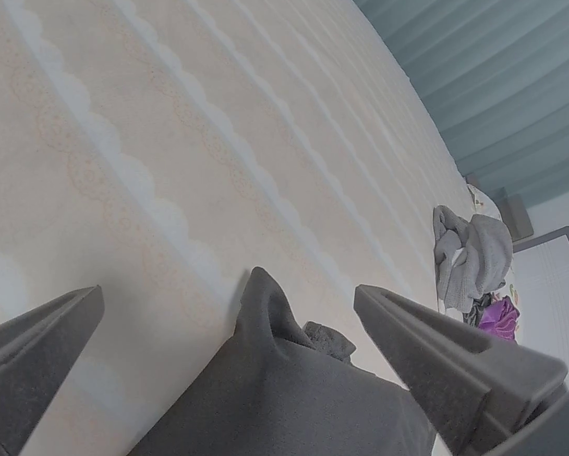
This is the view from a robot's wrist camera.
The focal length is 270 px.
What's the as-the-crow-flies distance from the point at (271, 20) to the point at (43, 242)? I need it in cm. 33.2 cm
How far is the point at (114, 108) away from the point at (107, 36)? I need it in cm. 5.6 cm
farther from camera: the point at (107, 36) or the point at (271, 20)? The point at (271, 20)
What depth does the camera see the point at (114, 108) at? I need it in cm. 11.7 cm
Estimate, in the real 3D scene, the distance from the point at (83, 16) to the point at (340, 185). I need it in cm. 25.9 cm
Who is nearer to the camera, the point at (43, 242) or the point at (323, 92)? The point at (43, 242)
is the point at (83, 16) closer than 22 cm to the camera Yep
